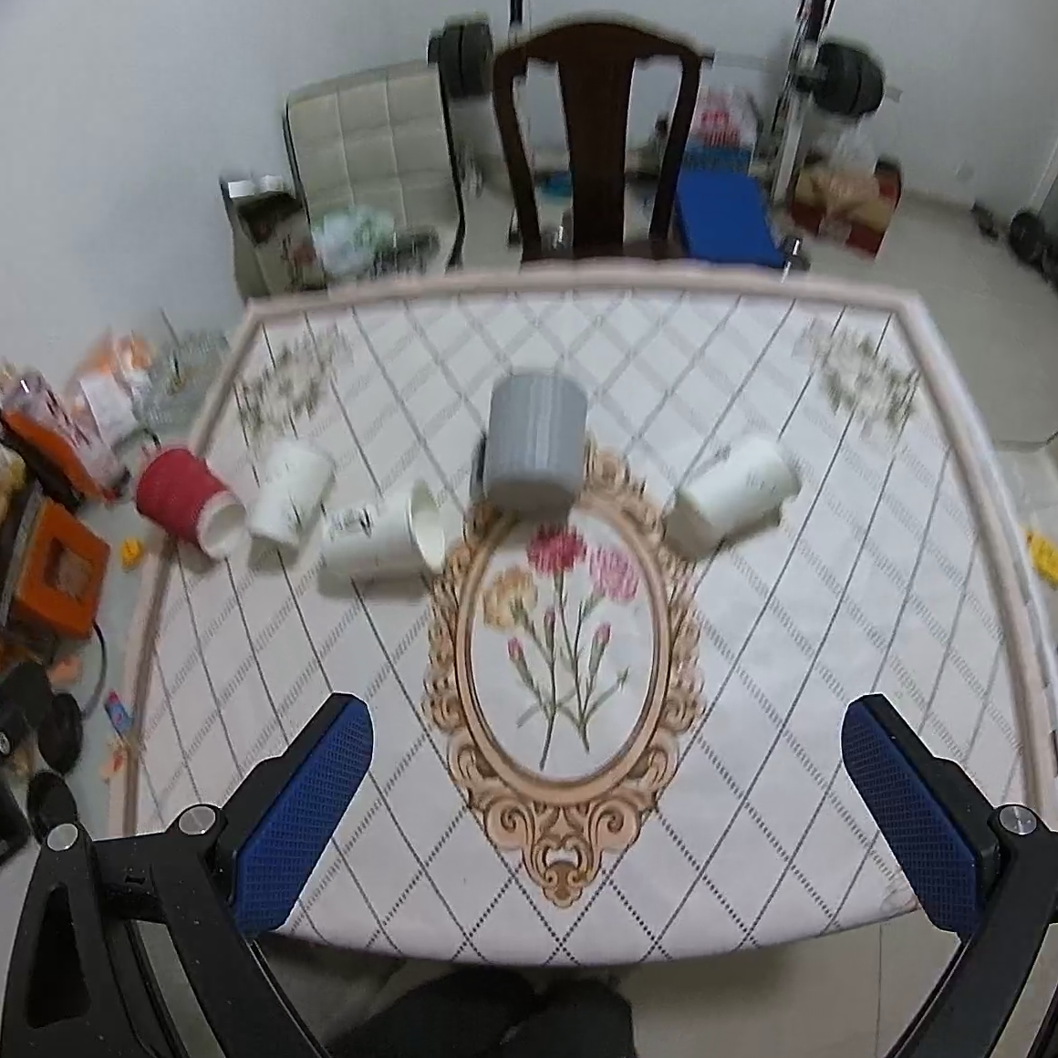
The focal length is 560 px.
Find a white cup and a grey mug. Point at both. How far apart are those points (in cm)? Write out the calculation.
White cup: at (293, 493), depth ≈ 44.3 cm
Grey mug: at (534, 448), depth ≈ 42.9 cm
Offset across the image ≈ 22.3 cm
Depth offset = 44.3 − 42.9 = 1.4 cm
Distance = √(offset across the image² + depth offset²) = √(22.3² + 1.4²) = 22.3 cm
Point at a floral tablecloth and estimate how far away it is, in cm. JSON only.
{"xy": [794, 648], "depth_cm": 44.0}
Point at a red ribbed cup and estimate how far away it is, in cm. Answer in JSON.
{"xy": [181, 503], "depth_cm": 41.9}
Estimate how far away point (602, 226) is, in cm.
114.4
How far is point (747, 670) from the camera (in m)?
0.43
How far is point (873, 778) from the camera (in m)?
0.10
